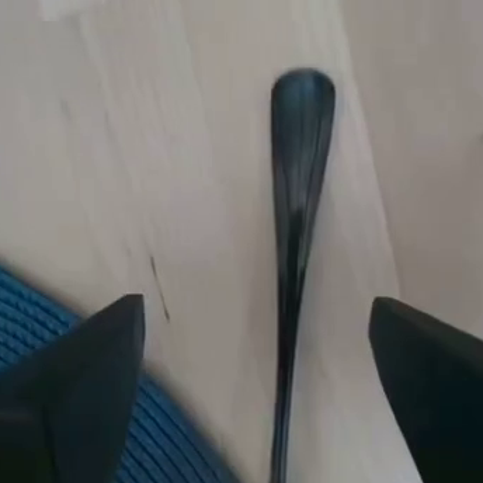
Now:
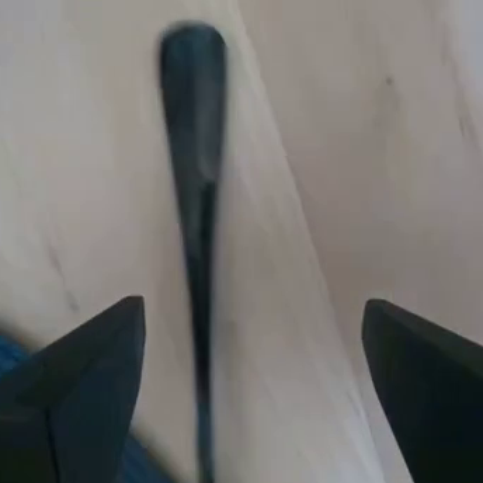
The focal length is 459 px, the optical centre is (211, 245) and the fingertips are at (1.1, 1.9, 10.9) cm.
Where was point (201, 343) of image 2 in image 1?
[285, 357]
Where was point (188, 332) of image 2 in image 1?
[273, 346]
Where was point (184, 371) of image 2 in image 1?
[265, 384]
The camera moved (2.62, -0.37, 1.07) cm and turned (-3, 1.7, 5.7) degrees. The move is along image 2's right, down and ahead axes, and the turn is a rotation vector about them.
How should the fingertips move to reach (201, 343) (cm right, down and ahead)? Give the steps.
Same point in image 1: (285, 357)
Lens distortion: small
With the camera's turn undone = (285, 357) rotated by (3, -1.7, -5.7) degrees = (280, 324)
Parallax in x = 280 − 201 = 79 px
Pixels from centre = 280 − 211 = 69 px
Depth = (focal length × move right − pixels from centre × move ahead) / parallax = (459 × 2.62 − 69 × 1.07) / 79 = (1202.58 − 73.83) / 79 = 1128.75 / 79 = 14.3 cm
Right of the camera = (x − centre x) × depth / focal length = (201 − 211) × 14.3 / 459 = -0.3 cm
Down from the camera = (y − centre y) × depth / focal length = (343 − 245) × 14.3 / 459 = 3.1 cm
From the fingertips = (right, down, depth) − fingertips = (-0.3, 3.1, 14.3) − (1.1, 1.9, 10.9) = (-1.4, 1.2, 3.4) cm
Is that point where the fingertips would close? no
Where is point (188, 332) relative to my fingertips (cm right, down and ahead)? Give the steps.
Same point in image 1: (273, 346)
Lens distortion: small
With the camera's turn undone = (273, 346) rotated by (3, -1.7, -5.7) degrees = (267, 315)
Parallax in x = 267 − 188 = 79 px
Pixels from centre = 267 − 211 = 56 px
Depth = (focal length × move right − pixels from centre × move ahead) / parallax = (459 × 2.62 − 56 × 1.07) / 79 = (1202.58 − 59.92) / 79 = 1142.66 / 79 = 14.5 cm
Right of the camera = (x − centre x) × depth / focal length = (188 − 211) × 14.5 / 459 = -0.7 cm
Down from the camera = (y − centre y) × depth / focal length = (332 − 245) × 14.5 / 459 = 2.7 cm
From the fingertips = (right, down, depth) − fingertips = (-0.7, 2.7, 14.5) − (1.1, 1.9, 10.9) = (-1.8, 0.8, 3.6) cm
Is that point where the fingertips would close? no
